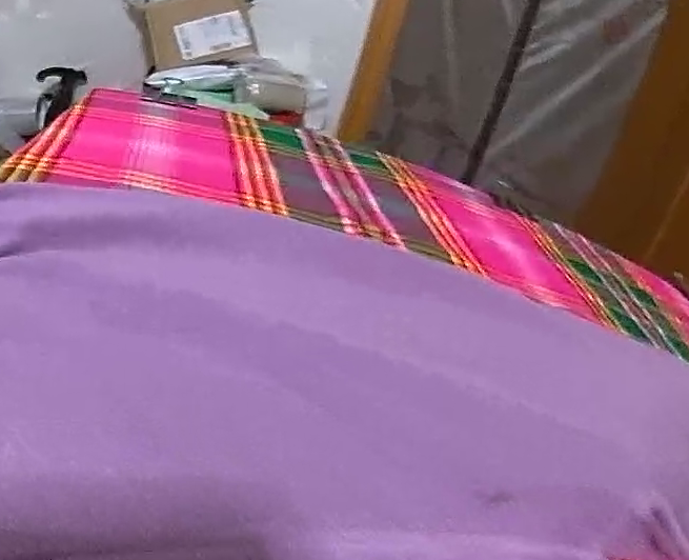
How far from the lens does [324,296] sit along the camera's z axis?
0.994 ft

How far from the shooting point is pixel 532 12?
5.375ft

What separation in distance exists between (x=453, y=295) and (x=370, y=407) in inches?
4.96

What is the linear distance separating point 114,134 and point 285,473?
13.01 inches

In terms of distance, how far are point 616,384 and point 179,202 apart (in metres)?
0.26

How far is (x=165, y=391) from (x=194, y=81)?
3.374 feet

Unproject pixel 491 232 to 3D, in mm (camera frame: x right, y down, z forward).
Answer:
(122, -44, 534)

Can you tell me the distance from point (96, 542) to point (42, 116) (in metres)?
1.29

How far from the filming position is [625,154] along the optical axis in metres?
1.78

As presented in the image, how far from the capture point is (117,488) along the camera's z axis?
0.552 feet

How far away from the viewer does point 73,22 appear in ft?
4.05

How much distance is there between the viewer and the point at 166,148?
44.6cm

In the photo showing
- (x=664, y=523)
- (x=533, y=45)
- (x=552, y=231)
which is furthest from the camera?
(x=533, y=45)

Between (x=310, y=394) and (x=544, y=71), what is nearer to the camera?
(x=310, y=394)

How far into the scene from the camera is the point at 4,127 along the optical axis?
3.947 feet

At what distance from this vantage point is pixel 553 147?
1834 mm

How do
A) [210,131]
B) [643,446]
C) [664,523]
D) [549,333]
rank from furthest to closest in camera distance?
[210,131]
[549,333]
[643,446]
[664,523]

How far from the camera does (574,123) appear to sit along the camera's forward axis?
1.80 m

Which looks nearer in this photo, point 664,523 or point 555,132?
point 664,523

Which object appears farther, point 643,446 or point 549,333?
point 549,333

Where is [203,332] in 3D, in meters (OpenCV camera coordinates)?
(-0.053, 0.020, 0.245)

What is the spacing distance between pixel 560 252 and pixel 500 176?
4.405 feet

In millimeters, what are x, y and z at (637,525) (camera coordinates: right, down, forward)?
(117, 81, 221)
